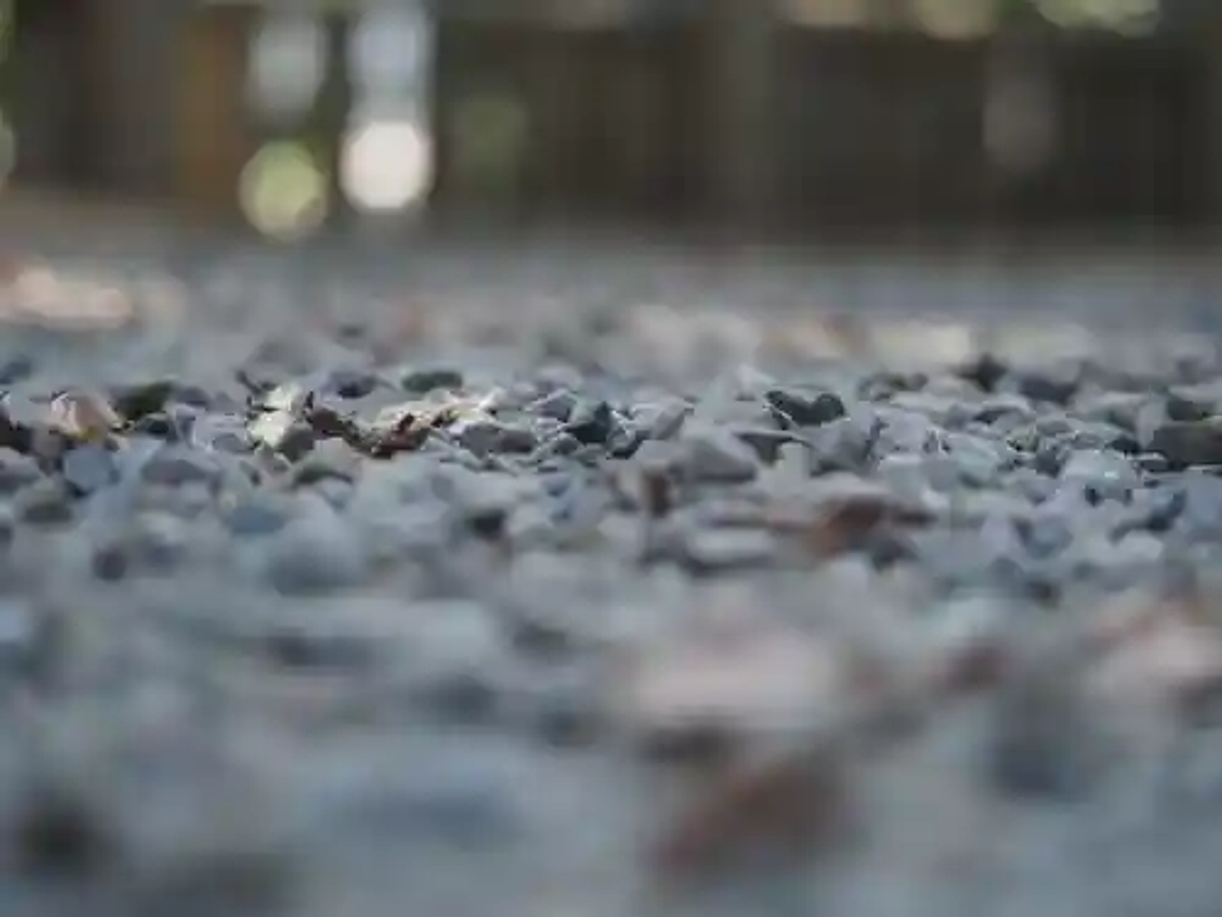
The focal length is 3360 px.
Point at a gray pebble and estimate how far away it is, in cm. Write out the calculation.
Pixel: (316, 553)
Edge pixels: (265, 561), (362, 548)
Size in pixels = sqrt((362 - 265)^2 + (561 - 548)^2) = 98 px
True size ≈ 2.1 cm
Depth = focal length * true size / size in pixels = 3360 * 2.1 / 98 = 72.0 cm
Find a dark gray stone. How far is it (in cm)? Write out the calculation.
Pixel: (179, 468)
Edge pixels: (142, 465), (221, 468)
Size in pixels = sqrt((221 - 142)^2 + (468 - 465)^2) = 79 px
True size ≈ 1.8 cm
Depth = focal length * true size / size in pixels = 3360 * 1.8 / 79 = 76.6 cm
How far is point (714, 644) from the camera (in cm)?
63.4
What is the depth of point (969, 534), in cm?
75.2
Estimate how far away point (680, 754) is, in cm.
58.1
